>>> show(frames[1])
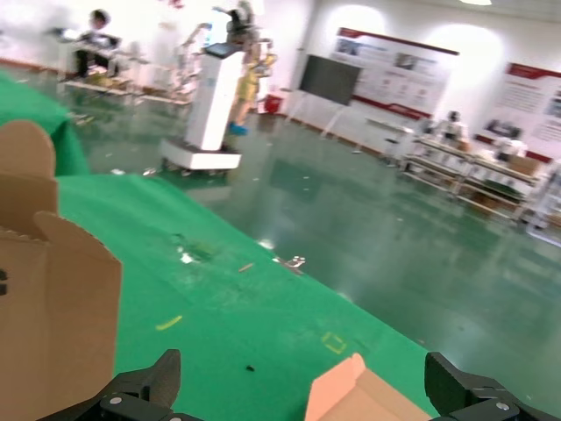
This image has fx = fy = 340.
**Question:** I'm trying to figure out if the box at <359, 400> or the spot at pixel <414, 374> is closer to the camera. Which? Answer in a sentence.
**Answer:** I'd say the box at <359, 400>.

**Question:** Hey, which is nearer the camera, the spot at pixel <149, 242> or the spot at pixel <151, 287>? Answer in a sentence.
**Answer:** The spot at pixel <151, 287> is the nearer one.

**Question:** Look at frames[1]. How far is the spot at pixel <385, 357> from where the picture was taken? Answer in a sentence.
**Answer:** It's 60.7 cm away.

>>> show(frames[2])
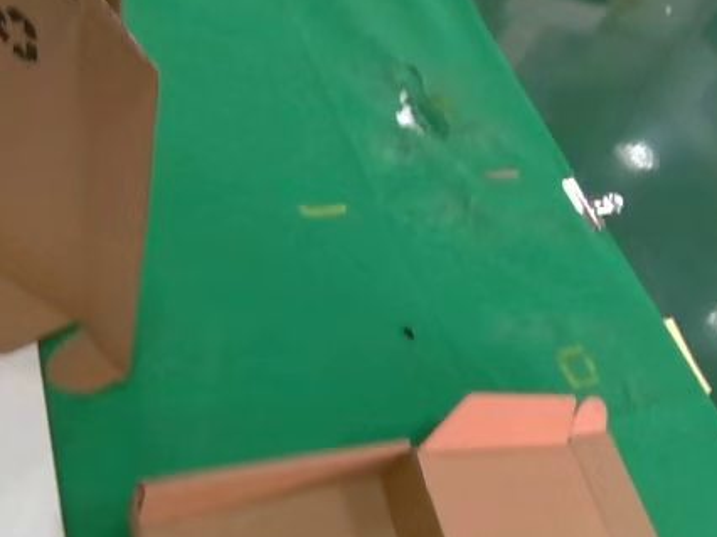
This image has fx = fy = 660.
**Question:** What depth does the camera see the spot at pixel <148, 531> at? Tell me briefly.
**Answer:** 38.4 cm.

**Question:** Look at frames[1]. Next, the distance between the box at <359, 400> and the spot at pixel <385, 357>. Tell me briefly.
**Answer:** Straight line: 14.3 cm.

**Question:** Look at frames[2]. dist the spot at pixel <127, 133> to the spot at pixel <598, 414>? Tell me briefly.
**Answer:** About 44.4 cm apart.

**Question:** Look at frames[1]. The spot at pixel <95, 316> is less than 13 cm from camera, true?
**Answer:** nope

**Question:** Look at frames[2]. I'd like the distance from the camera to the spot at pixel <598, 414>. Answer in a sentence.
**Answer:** It's 55.4 cm away.

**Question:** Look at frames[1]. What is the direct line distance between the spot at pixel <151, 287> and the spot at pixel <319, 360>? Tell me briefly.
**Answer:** Roughly 30.3 cm.

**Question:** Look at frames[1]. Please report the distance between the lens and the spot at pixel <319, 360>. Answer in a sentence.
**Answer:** The camera is 54.6 cm from the spot at pixel <319, 360>.

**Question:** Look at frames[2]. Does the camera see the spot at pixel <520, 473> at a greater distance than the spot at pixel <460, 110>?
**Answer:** nope

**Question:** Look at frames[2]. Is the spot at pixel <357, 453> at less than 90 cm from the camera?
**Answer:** yep

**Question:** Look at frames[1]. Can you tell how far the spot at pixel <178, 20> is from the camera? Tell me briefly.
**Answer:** 508.0 cm or so.

